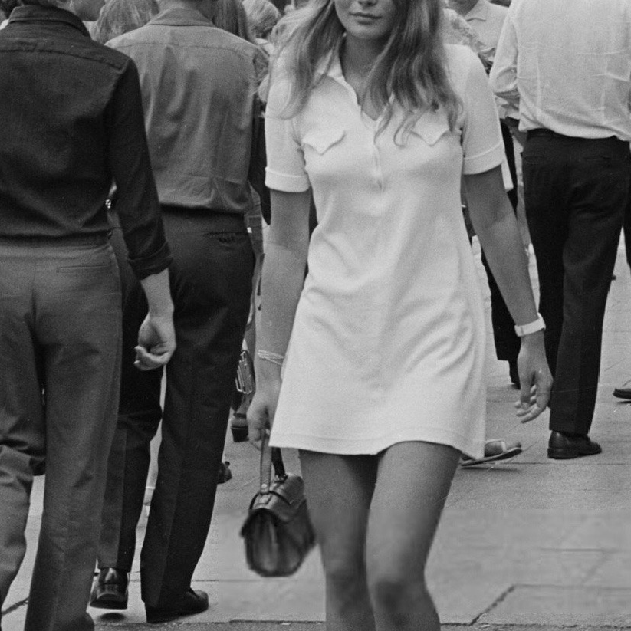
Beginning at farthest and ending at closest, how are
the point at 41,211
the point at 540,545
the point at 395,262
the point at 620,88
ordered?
the point at 620,88 > the point at 540,545 > the point at 41,211 > the point at 395,262

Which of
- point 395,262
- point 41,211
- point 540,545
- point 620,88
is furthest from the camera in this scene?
point 620,88

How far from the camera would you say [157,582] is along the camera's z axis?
11.6 meters

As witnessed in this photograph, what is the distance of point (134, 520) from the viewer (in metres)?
11.9

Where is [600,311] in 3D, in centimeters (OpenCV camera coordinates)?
(113, -2, 1622)

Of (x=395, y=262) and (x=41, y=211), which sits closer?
(x=395, y=262)

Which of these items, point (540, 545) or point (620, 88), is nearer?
point (540, 545)

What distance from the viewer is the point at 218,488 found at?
1512cm

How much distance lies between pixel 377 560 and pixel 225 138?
13.5ft

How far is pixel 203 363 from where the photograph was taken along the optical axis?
11631 millimetres

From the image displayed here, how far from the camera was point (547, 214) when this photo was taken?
53.5ft

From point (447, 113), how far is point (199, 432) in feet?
12.3

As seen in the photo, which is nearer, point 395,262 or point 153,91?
point 395,262

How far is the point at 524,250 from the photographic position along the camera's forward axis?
8.62 meters

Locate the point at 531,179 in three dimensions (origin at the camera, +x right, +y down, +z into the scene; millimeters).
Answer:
(864, -545, 16299)

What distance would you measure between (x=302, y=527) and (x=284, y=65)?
36.7 inches

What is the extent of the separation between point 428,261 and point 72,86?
7.18 feet

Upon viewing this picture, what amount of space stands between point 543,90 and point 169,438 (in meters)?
4.85

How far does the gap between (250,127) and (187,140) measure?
0.74 feet

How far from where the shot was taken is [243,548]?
336 inches

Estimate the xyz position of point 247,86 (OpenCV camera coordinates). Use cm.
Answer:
(-20, -66, 1175)

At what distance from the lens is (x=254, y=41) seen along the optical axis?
1433 cm

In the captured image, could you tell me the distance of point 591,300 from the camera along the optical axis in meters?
16.1
